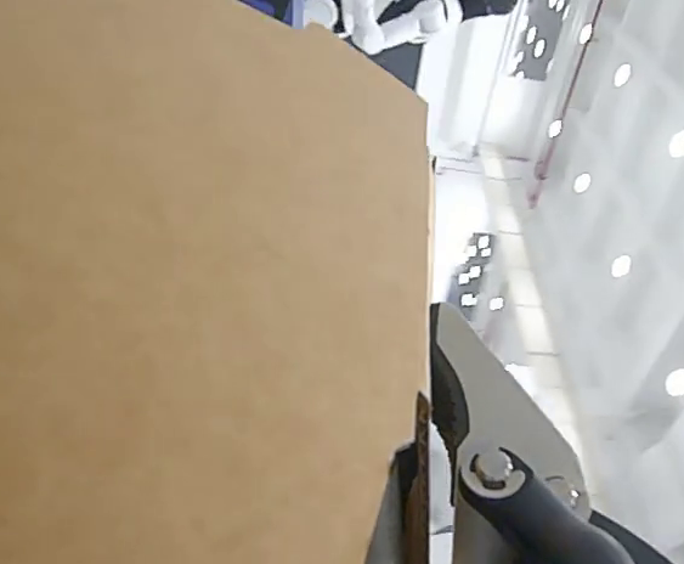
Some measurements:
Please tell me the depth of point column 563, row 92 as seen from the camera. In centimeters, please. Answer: ~822.9 centimeters
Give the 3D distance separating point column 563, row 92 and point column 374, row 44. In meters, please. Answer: ~6.939 meters
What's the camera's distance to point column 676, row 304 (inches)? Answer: ~219.6 inches
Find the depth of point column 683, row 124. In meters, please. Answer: ~5.938 meters
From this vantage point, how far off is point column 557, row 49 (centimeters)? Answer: ~803.1 centimeters
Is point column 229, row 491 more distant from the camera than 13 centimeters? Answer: nope
